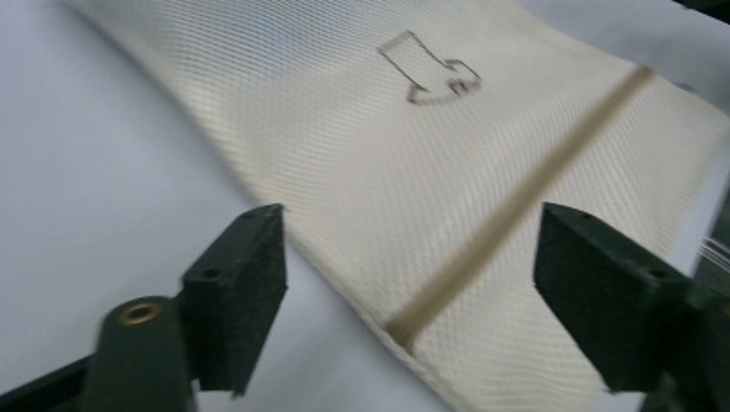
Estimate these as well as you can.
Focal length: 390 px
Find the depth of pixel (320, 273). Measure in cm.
19.7 cm
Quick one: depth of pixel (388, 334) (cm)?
16.9 cm
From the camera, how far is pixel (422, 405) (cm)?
15.0 cm
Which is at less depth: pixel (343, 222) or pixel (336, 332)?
pixel (336, 332)
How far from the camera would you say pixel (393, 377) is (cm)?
15.9 cm
